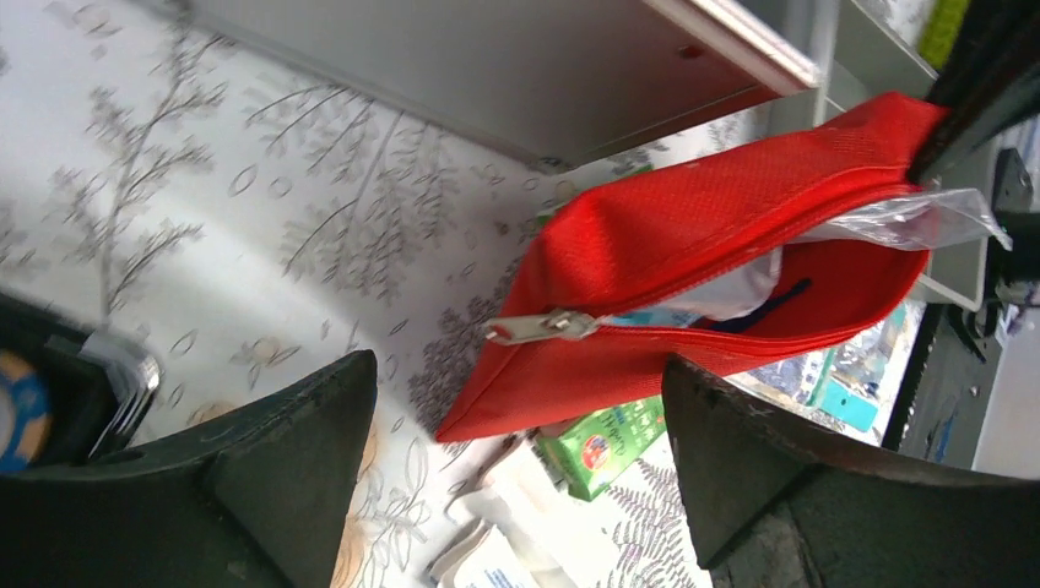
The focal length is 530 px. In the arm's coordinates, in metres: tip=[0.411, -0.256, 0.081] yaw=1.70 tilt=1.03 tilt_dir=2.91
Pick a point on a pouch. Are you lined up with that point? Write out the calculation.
Pouch: at (687, 281)
Going straight down, the gripper lands at: (514, 365)
Gap right in the picture ≈ 0.010 m
Gap up in the picture ≈ 0.020 m
Picture right, in the arm's axes = (cos(yaw), sin(yaw)) = (cos(1.70), sin(1.70)) = (-0.129, 0.992)
Picture up, in the arm's axes = (-sin(yaw), cos(yaw)) = (-0.992, -0.129)
Move = gap right × picture right + gap up × picture up = 0.010 × (-0.129, 0.992) + 0.020 × (-0.992, -0.129) = (-0.021, 0.007) m
Goal = tip + move = (0.411, -0.256) + (-0.021, 0.007) = (0.390, -0.249) m
Distance to move = √((-0.021)² + 0.007²) = 0.022 m
Lined up (within 0.02 m)? 0.022 ≥ 0.02, so no
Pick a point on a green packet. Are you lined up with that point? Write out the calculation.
Green packet: at (601, 448)
Going straight down, the gripper lands at: (514, 365)
Gap right in the picture ≈ 0.073 m
Gap up in the picture ≈ -0.042 m
Picture right, in the arm's axes = (cos(yaw), sin(yaw)) = (cos(1.70), sin(1.70)) = (-0.129, 0.992)
Picture up, in the arm's axes = (-sin(yaw), cos(yaw)) = (-0.992, -0.129)
Move = gap right × picture right + gap up × picture up = 0.073 × (-0.129, 0.992) + (-0.042) × (-0.992, -0.129) = (0.032, 0.078) m
Goal = tip + move = (0.411, -0.256) + (0.032, 0.078) = (0.443, -0.178) m
Distance to move = √(0.032² + 0.078²) = 0.084 m
Lined up (within 0.02 m)? 0.084 ≥ 0.02, so no
